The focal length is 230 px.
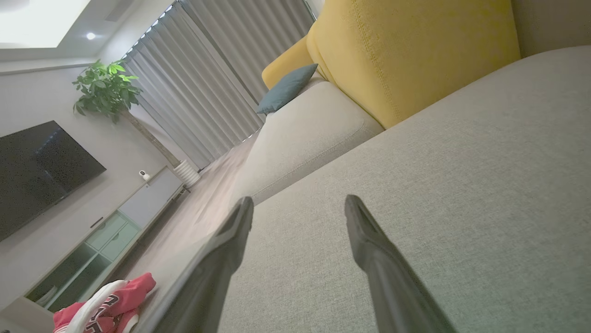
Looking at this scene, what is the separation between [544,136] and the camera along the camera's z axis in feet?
0.714

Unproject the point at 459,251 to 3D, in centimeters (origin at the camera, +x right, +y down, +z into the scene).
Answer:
(13.9, 5.6, 18.9)

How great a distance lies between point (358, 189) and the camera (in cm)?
32.5

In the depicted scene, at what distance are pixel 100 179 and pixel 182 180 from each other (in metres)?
0.930

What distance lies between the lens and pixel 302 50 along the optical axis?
8.377 feet

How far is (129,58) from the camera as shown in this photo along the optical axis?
3432 mm

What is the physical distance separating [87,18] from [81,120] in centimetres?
126.4

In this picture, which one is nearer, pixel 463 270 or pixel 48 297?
pixel 463 270

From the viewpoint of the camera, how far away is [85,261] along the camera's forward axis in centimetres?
189.5

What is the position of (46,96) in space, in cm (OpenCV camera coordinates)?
(-286.7, -102.0, 245.6)

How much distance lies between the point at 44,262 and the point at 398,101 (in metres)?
2.840

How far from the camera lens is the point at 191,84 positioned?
3607 millimetres

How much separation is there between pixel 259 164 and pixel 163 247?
1.765 metres

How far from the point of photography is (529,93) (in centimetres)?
27.9

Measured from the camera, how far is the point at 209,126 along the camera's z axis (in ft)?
12.910

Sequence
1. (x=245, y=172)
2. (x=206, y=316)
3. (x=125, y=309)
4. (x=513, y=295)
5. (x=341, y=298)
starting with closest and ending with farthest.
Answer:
(x=206, y=316) → (x=513, y=295) → (x=341, y=298) → (x=125, y=309) → (x=245, y=172)

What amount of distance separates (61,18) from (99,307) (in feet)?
11.246

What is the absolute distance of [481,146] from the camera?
0.840ft

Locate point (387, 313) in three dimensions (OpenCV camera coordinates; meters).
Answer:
(0.026, 0.036, 0.063)

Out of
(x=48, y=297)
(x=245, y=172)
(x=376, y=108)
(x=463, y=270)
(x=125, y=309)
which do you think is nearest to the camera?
(x=463, y=270)

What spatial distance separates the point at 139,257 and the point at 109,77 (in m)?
2.324

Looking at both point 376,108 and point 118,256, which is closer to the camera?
point 376,108

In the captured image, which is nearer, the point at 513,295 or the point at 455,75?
the point at 513,295
